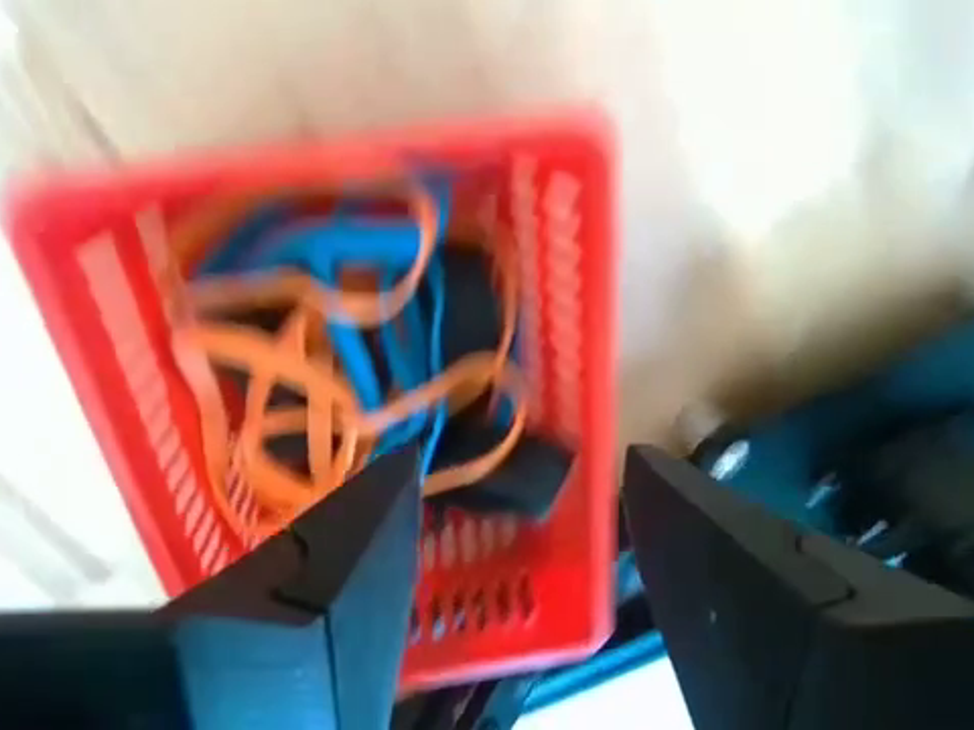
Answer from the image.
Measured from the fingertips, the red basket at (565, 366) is 6.1 cm away.
